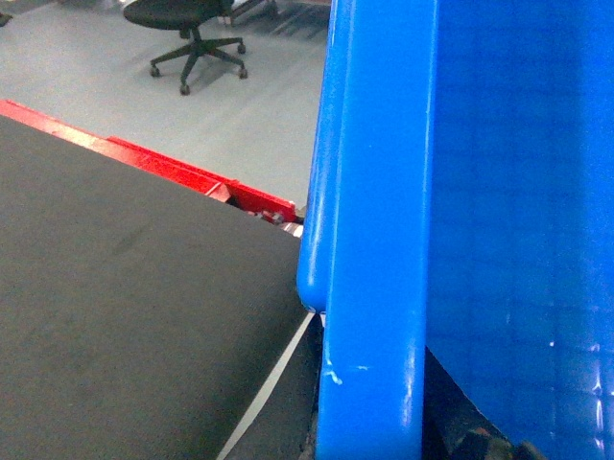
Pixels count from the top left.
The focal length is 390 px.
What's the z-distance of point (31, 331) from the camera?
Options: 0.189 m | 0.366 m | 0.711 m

0.366 m

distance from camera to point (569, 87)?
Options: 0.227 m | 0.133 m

0.227 m

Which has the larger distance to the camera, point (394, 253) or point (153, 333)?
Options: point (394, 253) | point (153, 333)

point (153, 333)

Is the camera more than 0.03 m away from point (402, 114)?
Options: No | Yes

Yes

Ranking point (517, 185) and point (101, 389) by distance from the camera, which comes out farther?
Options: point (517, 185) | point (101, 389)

point (101, 389)

